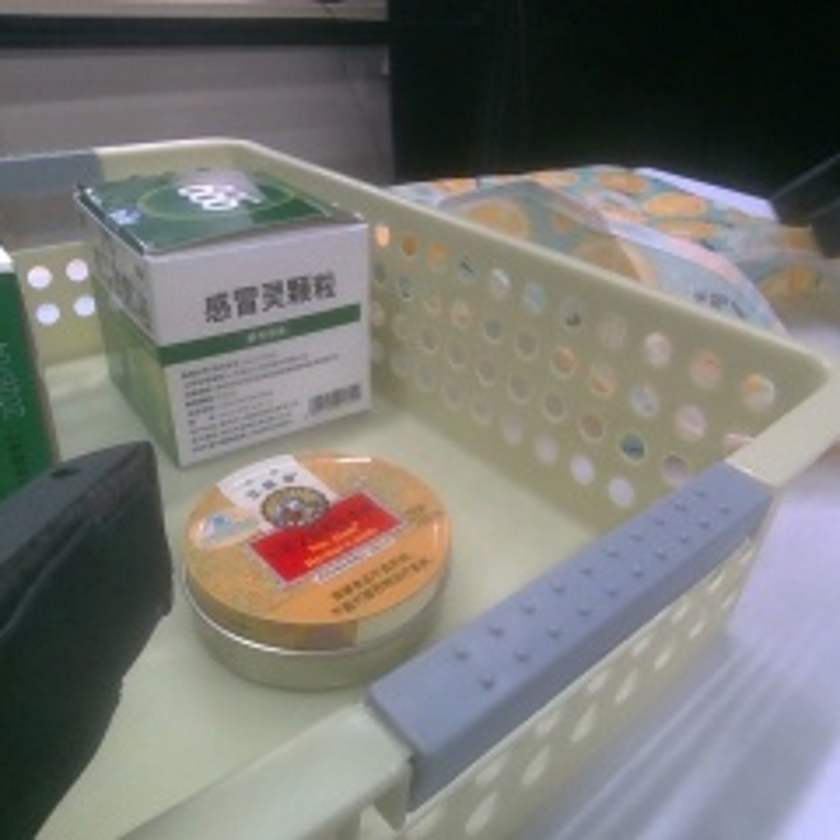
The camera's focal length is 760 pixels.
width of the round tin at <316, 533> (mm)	65
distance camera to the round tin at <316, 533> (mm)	200
